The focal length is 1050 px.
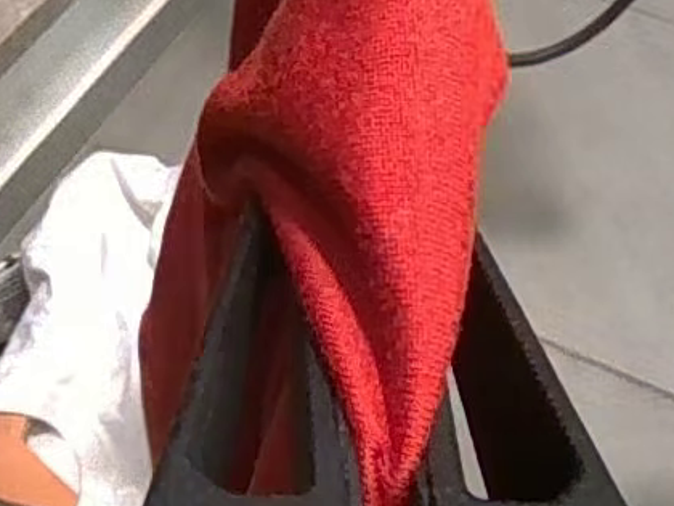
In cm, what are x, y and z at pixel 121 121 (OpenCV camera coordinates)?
(-29.8, -18.1, 141.4)

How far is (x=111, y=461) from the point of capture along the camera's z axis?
0.769m

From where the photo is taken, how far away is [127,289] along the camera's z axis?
0.833 metres

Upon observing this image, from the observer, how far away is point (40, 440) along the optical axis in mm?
772

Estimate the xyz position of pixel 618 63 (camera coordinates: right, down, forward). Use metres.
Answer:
(0.402, -0.273, 1.527)

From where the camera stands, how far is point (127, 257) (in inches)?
32.92

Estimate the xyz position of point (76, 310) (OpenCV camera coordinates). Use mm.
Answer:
(-207, 46, 813)

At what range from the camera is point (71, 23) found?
122.8 centimetres

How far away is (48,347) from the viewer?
801 millimetres

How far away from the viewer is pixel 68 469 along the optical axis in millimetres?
766

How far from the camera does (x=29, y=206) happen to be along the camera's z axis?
4.252 ft

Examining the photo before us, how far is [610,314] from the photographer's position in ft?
4.193
